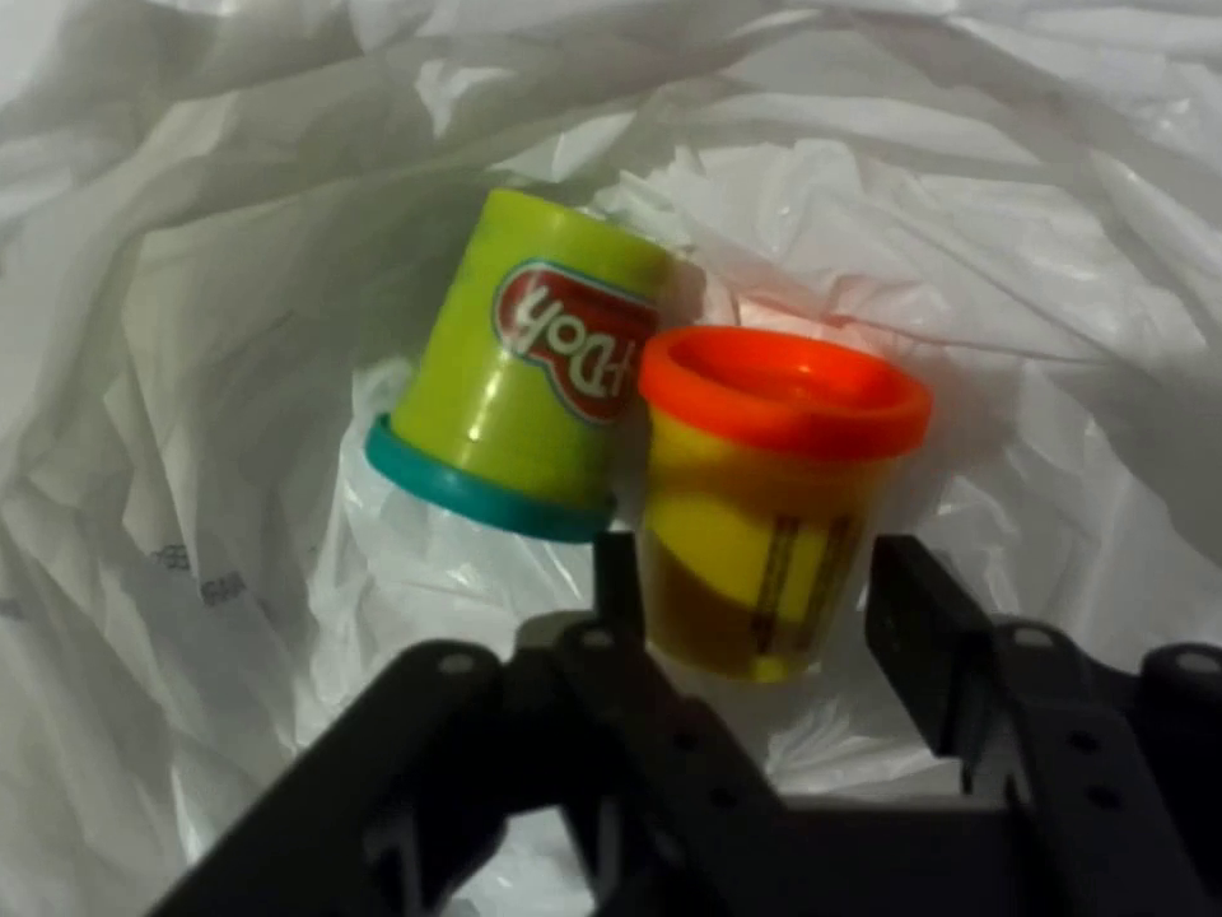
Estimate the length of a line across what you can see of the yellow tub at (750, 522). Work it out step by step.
Real size ≈ 6.4 cm
Edges: (715, 674), (799, 337)
Apparent size = √((799 − 715)² + (674 − 337)²) = 347 px
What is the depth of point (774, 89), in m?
0.155
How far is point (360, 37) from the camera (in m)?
0.136
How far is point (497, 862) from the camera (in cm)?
22.8
